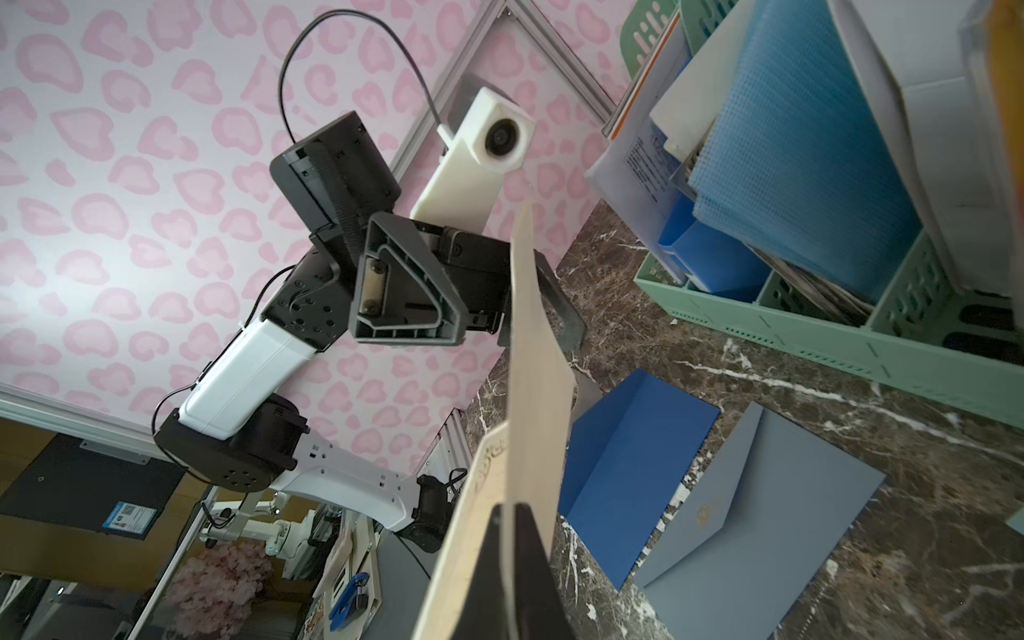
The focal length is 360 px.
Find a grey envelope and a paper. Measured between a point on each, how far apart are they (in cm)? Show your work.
Grey envelope: pixel (776, 501), depth ≈ 32.5 cm
Paper: pixel (638, 438), depth ≈ 46.4 cm
Difference across the image ≈ 7.6 cm
Depth difference = 46.4 - 32.5 = 13.9 cm
Total distance = √(difference across the image² + depth difference²) = √(7.6² + 13.9²) = 15.8 cm
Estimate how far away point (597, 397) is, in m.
0.541
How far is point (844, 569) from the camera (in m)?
0.276
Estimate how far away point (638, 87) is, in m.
0.320
